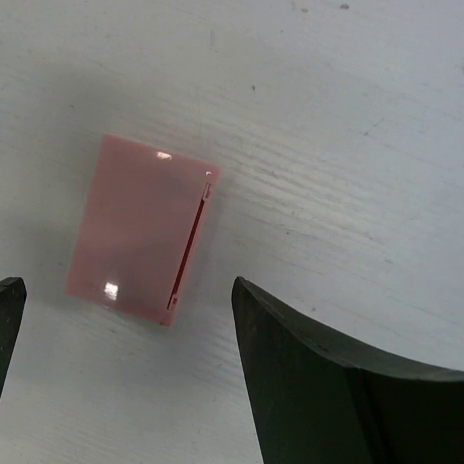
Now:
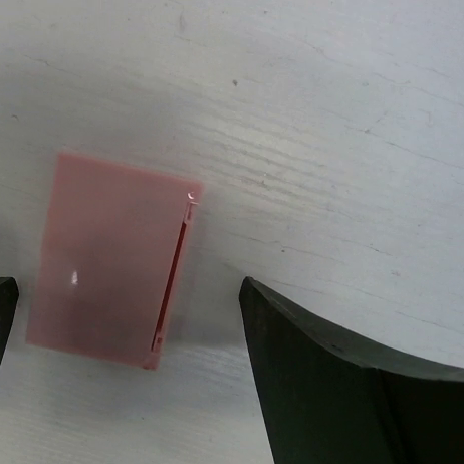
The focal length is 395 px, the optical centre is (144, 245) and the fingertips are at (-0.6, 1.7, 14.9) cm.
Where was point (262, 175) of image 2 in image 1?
[272, 166]
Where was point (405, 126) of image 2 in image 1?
[399, 131]
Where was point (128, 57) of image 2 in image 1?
[166, 63]
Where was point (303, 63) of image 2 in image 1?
[312, 74]
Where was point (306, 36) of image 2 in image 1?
[315, 52]
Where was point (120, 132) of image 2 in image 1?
[155, 122]
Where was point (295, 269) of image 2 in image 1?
[298, 250]
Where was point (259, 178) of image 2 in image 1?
[270, 168]
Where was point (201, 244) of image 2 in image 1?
[216, 221]
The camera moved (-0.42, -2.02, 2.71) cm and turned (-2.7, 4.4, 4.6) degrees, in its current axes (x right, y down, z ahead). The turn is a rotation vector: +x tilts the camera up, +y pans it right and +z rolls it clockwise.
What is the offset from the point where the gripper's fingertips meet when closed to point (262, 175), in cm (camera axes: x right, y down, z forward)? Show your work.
Same point in image 1: (272, 166)
Lens distortion: small
With the camera's turn undone = (272, 166) rotated by (2.7, -4.4, -4.6) degrees = (233, 140)
Shift in y = 140 - 175 = -35 px
Pixels from centre = 140 - 245 = -105 px
Depth = (focal length * move down - pixels from centre * move ahead) / shift = (395 * (-2.02) - (-105) * 2.71) / (-35) = (-797.9 - (-284.55)) / (-35) = -513.35 / (-35) = 14.7 cm
Right of the camera = (x - centre x) * depth / focal length = (262 - 144) * 14.7 / 395 = 4.4 cm
Down from the camera = (y - centre y) * depth / focal length = (175 - 245) * 14.7 / 395 = -2.6 cm
From the fingertips = (right, down, depth) - fingertips = (4.4, -2.6, 14.7) - (-0.6, 1.7, 14.9) = (5.0, -4.3, -0.2) cm
Would the fingertips close on that exact spot? no
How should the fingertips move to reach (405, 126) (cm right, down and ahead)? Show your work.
Same point in image 1: (399, 131)
Lens distortion: small
With the camera's turn undone = (399, 131) rotated by (2.7, -4.4, -4.6) degrees = (351, 98)
Shift in x = 351 - 405 = -54 px
Pixels from centre = 351 - 144 = 207 px
Depth = (focal length * move right - pixels from centre * move ahead) / shift = (395 * (-0.42) - 207 * 2.71) / (-54) = (-165.9 - 560.97) / (-54) = -726.87 / (-54) = 13.5 cm
Right of the camera ≈ 9.1 cm
Down from the camera ≈ -4.2 cm
From the fingertips = (right, down, depth) - fingertips = (9.1, -4.2, 13.5) - (-0.6, 1.7, 14.9) = (9.7, -5.9, -1.4) cm
Would the fingertips close on that exact spot? no
